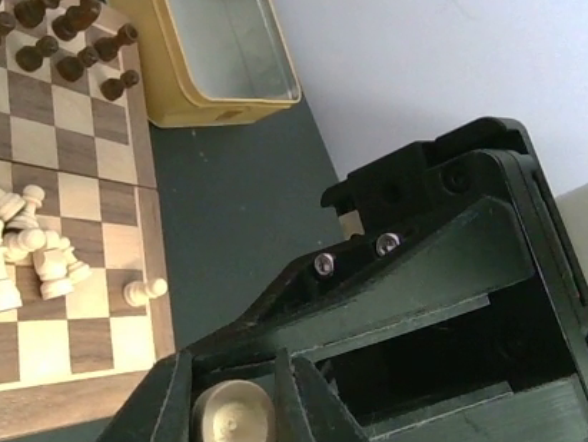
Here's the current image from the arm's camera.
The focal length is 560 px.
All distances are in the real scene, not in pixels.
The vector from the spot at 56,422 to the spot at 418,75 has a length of 57.6 cm.
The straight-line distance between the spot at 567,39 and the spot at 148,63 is 46.4 cm.
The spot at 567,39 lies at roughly 63.0 cm from the camera.
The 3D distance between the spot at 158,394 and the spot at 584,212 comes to 11.8 cm.
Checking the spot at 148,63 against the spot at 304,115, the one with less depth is the spot at 148,63.
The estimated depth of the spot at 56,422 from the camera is 28.3 cm.
